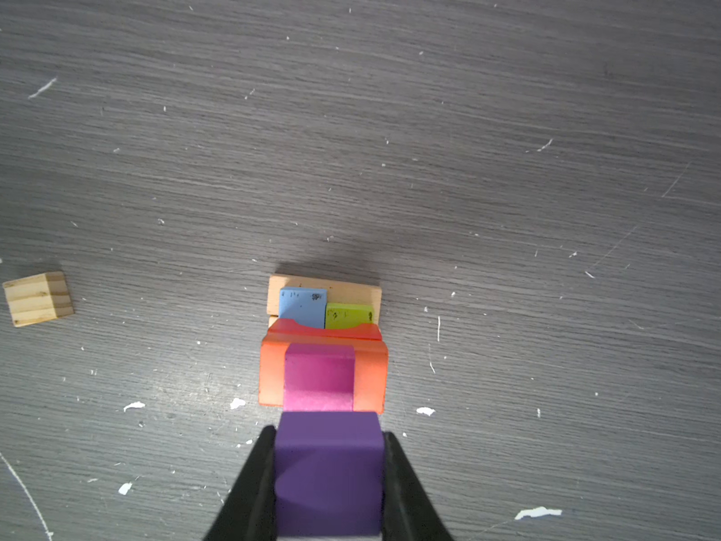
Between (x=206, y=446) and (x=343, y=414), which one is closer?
(x=343, y=414)

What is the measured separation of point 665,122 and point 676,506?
25.8cm

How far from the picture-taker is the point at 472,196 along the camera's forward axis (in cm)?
21.5

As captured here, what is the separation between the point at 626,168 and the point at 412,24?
0.172 meters

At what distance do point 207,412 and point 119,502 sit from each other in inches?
3.76

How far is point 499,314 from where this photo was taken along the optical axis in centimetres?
22.1

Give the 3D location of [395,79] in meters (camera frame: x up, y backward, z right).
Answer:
(0.120, -0.206, 0.022)

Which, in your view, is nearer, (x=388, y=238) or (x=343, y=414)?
(x=343, y=414)

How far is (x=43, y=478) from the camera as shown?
0.682 feet

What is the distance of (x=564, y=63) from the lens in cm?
21.3

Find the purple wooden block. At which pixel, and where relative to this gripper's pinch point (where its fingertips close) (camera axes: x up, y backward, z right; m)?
(329,473), offset (0.001, 0.015, 0.000)

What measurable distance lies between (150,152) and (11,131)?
0.316ft

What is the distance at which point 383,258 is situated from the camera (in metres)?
0.213

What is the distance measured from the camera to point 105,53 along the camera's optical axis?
0.191 metres

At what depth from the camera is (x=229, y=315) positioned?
8.21 inches

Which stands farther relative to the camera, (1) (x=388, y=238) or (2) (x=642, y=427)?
(2) (x=642, y=427)

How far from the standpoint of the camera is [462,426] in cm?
22.5

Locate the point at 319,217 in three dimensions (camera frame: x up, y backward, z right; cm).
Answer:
(3.4, -20.8, -2.9)
